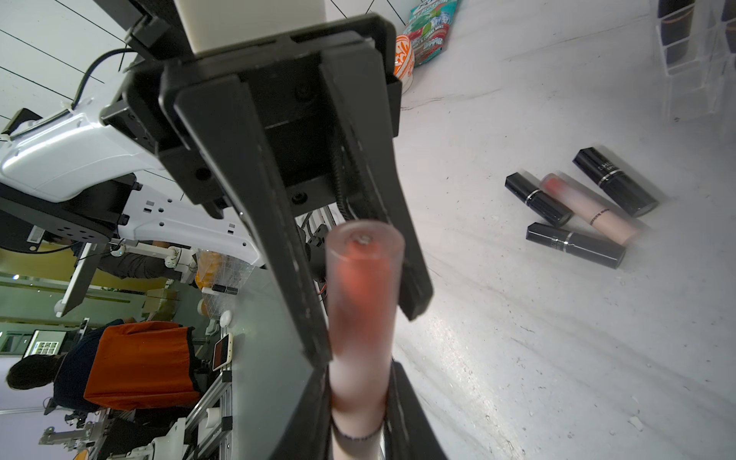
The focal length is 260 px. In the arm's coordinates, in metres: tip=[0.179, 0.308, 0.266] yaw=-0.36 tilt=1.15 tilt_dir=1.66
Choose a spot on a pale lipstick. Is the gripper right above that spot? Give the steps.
Pale lipstick: at (589, 206)
Spot straight below the gripper: (534, 381)
Gap right in the picture ≈ 0.092 m
Gap up in the picture ≈ 0.139 m
Picture right, in the arm's axes = (cos(yaw), sin(yaw)) = (cos(-0.36), sin(-0.36)) = (0.936, -0.352)
Picture up, in the arm's axes = (-sin(yaw), cos(yaw)) = (0.352, 0.936)
Move = gap right * picture right + gap up * picture up = 0.092 * (0.936, -0.352) + 0.139 * (0.352, 0.936) = (0.135, 0.098) m
Target = tip + move = (0.179, 0.308) + (0.135, 0.098) = (0.314, 0.406) m
Distance to move = sqrt(0.135^2 + 0.098^2) = 0.167 m
Lined up (within 0.02 m)? 0.167 >= 0.02, so no
